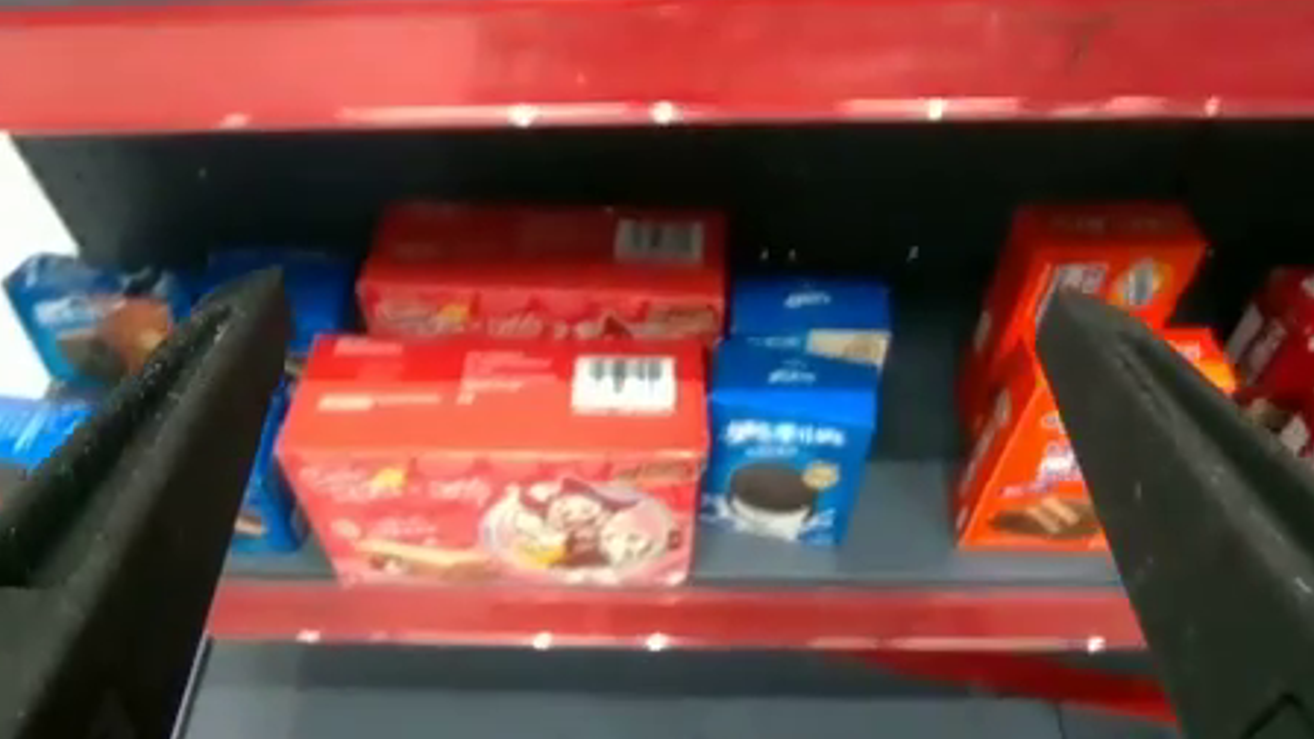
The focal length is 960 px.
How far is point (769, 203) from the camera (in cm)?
76.4
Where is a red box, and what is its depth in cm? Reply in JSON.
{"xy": [494, 458], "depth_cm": 53.0}
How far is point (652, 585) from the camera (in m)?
0.636
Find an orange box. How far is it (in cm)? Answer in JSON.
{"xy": [1022, 502], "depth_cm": 59.9}
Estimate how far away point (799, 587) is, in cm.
64.5
